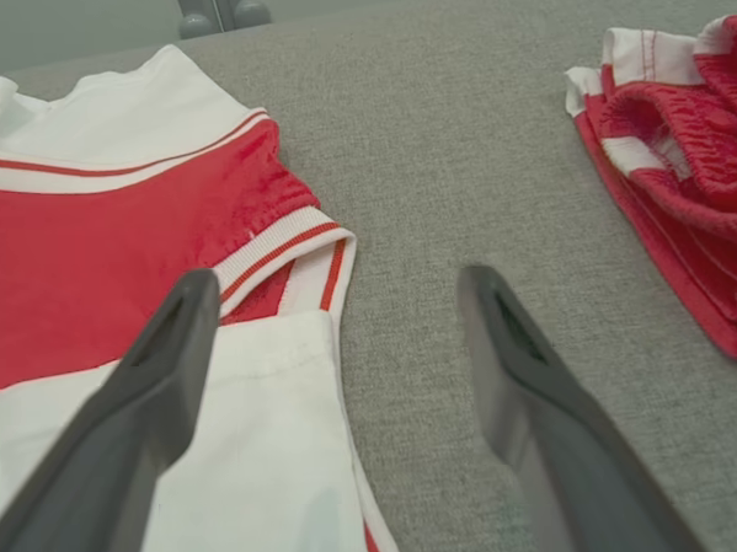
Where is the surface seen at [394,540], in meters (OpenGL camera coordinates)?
(0.006, -0.067, -0.160)

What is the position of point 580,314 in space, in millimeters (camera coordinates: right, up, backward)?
(66, -12, -197)

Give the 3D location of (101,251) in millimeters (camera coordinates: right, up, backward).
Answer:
(-99, 9, -218)

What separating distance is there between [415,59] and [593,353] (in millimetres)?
180

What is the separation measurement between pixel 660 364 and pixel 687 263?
37 mm

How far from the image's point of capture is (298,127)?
0.882ft

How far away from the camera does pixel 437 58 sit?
0.994 ft

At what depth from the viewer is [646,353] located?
0.188 meters

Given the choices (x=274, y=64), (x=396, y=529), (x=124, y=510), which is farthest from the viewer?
(x=274, y=64)

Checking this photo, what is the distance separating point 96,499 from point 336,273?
146mm

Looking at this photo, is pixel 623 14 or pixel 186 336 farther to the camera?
pixel 623 14

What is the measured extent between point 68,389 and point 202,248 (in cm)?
6.4

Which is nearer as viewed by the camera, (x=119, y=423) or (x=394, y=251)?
(x=119, y=423)

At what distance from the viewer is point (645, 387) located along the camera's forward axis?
0.181 m

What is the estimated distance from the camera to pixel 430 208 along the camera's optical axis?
0.752 ft

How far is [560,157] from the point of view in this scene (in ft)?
0.800

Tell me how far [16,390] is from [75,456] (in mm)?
140

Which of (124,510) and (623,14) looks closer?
(124,510)

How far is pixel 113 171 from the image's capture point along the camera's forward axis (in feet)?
0.790

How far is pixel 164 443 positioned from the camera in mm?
82

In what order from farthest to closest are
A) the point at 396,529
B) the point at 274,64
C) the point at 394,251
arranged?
the point at 274,64, the point at 394,251, the point at 396,529

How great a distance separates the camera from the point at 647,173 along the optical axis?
0.210m
